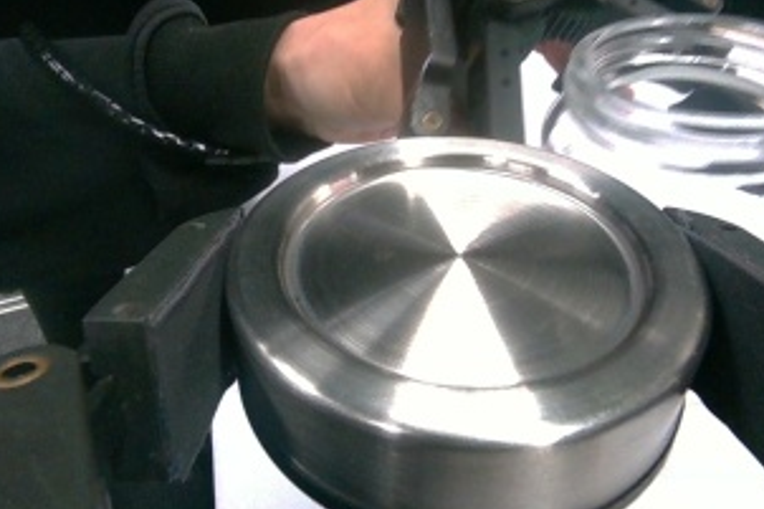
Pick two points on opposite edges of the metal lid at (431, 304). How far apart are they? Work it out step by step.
Real span ~ 6.4 cm
Edge pixels: (231, 300), (704, 311)
Apparent span = sqrt((704 - 231)**2 + (311 - 300)**2) = 473 px
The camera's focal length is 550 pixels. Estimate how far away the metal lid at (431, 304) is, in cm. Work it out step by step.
Distance = focal length * real span / apparent span = 550 * 6.4 / 473 = 7.4 cm
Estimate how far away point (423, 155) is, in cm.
10.4
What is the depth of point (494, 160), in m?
0.103
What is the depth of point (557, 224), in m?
0.089
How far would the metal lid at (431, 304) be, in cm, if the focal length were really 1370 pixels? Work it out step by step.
Distance = focal length * real span / apparent span = 1370 * 6.4 / 473 = 18.5 cm
